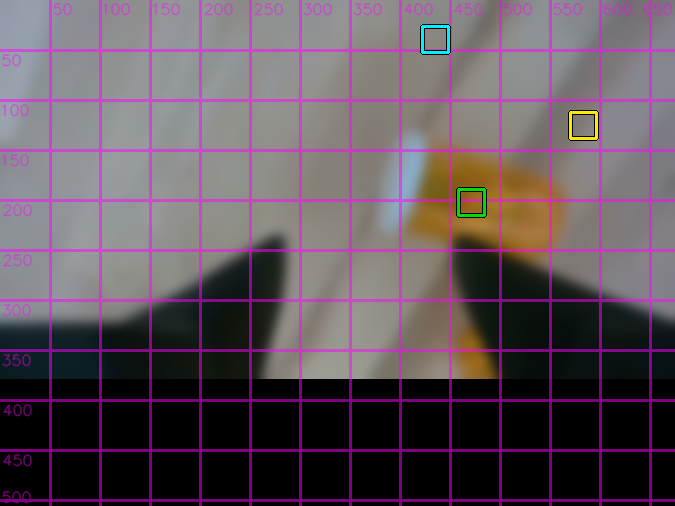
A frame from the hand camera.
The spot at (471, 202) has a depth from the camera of 14 cm.
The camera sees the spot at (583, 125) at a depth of 16 cm.
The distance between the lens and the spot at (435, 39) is 16 cm.
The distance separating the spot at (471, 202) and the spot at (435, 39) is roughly 8 cm.
